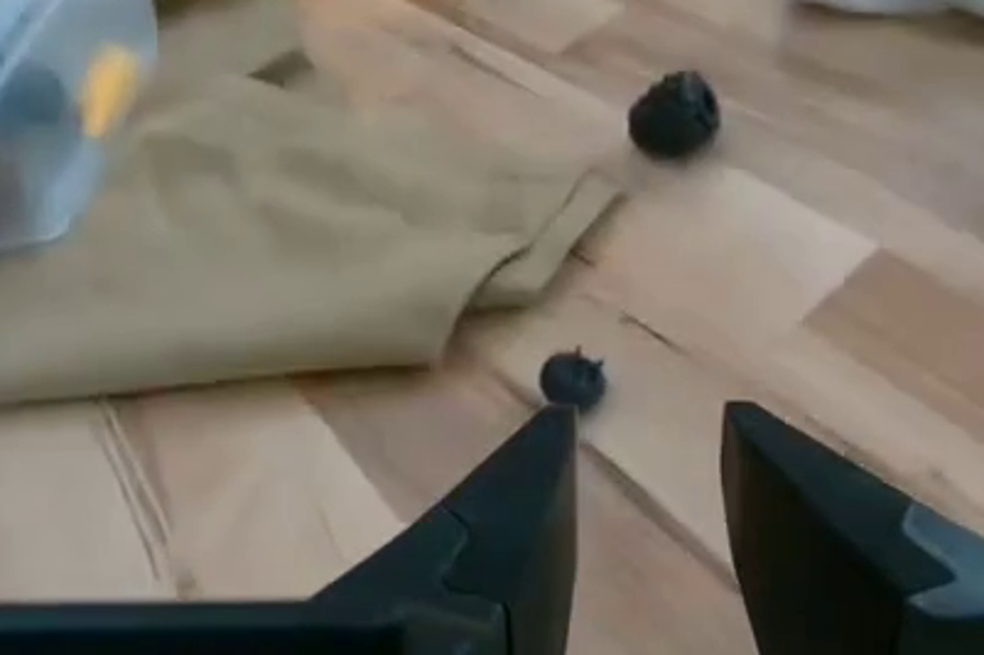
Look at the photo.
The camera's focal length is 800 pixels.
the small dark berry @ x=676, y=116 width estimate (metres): 0.027
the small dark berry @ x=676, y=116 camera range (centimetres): 23.0
